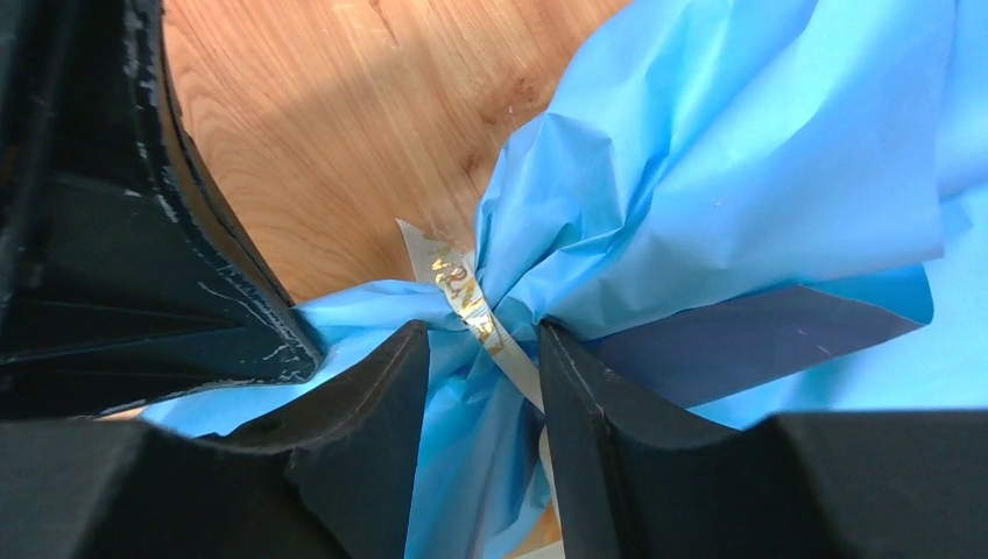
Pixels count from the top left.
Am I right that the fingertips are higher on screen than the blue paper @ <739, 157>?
No.
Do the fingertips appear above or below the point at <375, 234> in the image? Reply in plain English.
The fingertips appear below the point at <375, 234> in the image.
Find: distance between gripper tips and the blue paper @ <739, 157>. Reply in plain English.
That's about 8.6 cm.
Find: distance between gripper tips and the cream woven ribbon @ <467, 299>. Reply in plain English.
That's about 1.1 cm.
